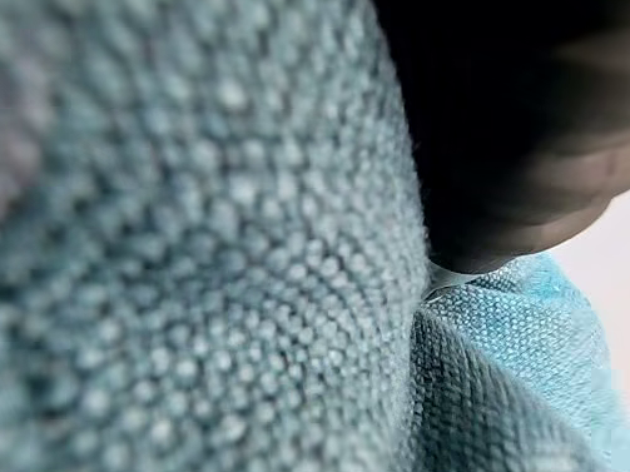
Q: between the spot at pixel 73,276 and the spot at pixel 526,338 which is further from camera
A: The spot at pixel 526,338.
Q: From the camera, how far is the spot at pixel 350,352? Roughly is fine.
A: About 0.06 m.
Q: what's the real distance the spot at pixel 73,276 to the spot at pixel 559,73
Roughly is fine.
A: About 0.06 m.
Q: What's the camera's distance to the spot at pixel 318,188? Roughly is fine.
A: About 0.06 m.
